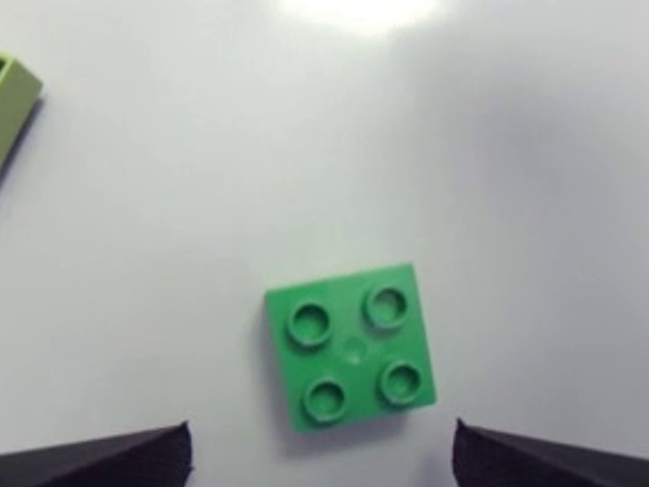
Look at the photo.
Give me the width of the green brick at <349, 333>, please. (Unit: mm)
31 millimetres
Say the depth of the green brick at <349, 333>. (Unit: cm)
10.7 centimetres
